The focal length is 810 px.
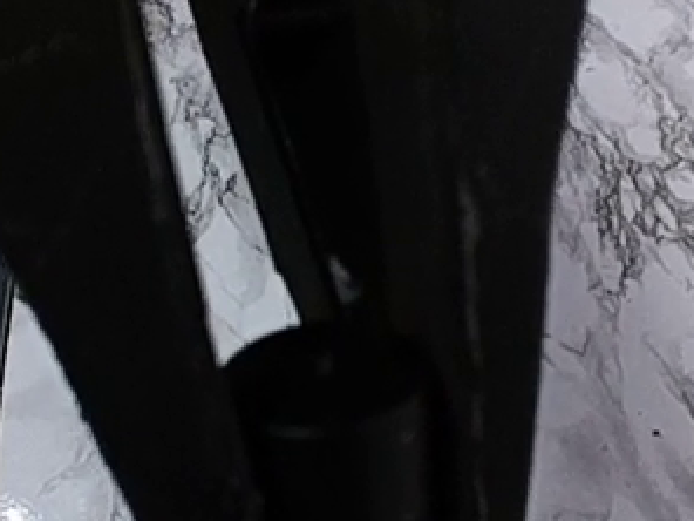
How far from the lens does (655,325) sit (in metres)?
0.373

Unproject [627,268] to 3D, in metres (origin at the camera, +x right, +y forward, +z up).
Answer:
(0.143, 0.398, -0.003)

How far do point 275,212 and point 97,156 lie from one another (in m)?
0.045

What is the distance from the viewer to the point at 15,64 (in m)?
0.037

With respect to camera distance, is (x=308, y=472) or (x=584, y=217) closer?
(x=308, y=472)

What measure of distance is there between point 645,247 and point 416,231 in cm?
38.9

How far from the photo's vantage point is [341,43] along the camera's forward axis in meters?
0.086

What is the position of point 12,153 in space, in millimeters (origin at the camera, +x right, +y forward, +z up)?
(-17, 38, 6)

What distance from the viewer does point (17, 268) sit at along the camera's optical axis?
0.040 m

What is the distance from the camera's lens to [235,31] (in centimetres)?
8.5

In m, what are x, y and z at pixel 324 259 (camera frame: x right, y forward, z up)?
(-0.002, 0.077, 0.000)

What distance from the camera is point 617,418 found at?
333 millimetres

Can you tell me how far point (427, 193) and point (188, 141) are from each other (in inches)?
15.82

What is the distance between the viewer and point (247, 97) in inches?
3.37

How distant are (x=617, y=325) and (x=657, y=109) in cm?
20.2

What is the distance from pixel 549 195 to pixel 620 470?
0.974ft

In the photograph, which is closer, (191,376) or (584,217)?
(191,376)

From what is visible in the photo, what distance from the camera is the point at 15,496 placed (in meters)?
0.284

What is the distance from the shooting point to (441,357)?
0.176 feet

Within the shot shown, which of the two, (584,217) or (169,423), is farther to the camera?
(584,217)
